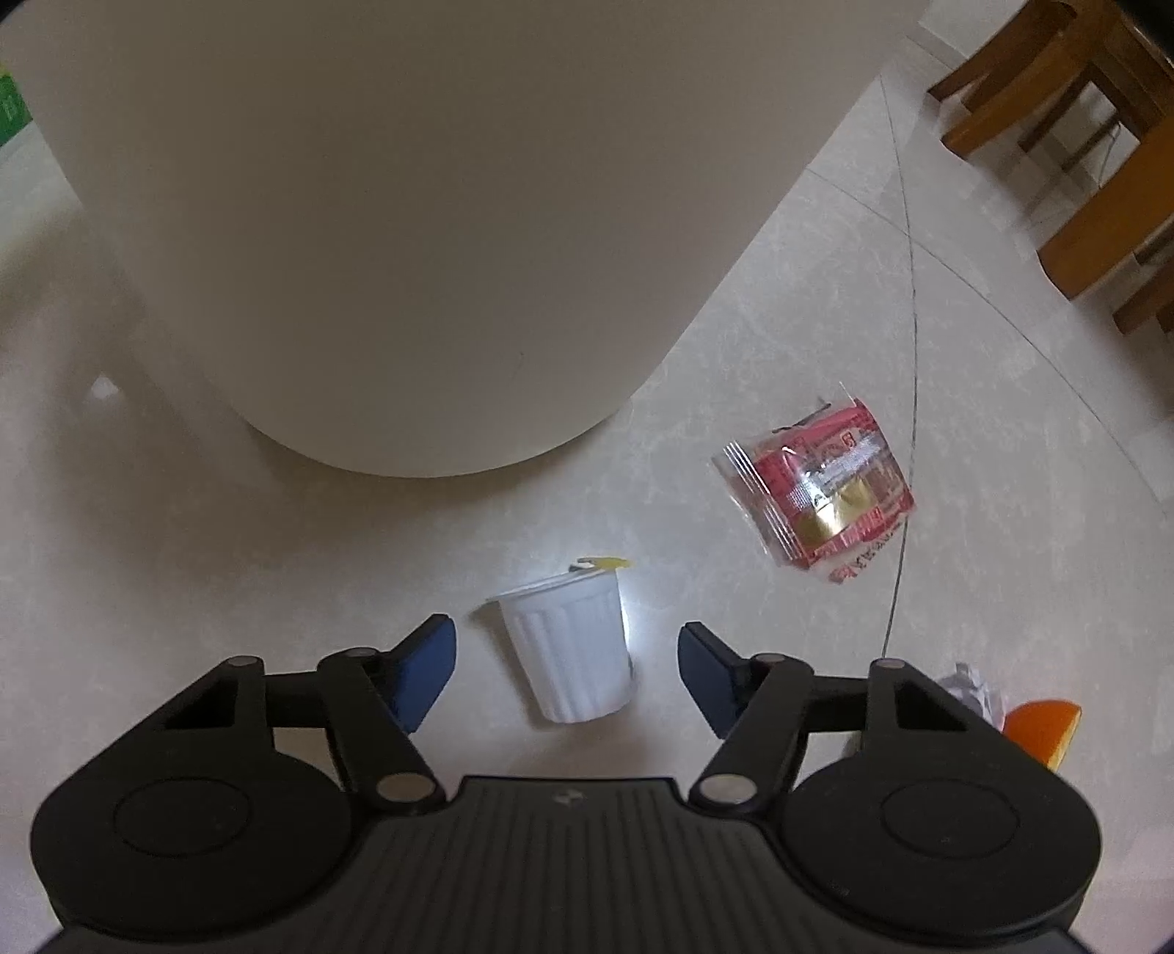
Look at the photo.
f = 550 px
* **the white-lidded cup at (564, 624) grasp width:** 4 centimetres
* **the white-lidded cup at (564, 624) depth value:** 17 centimetres
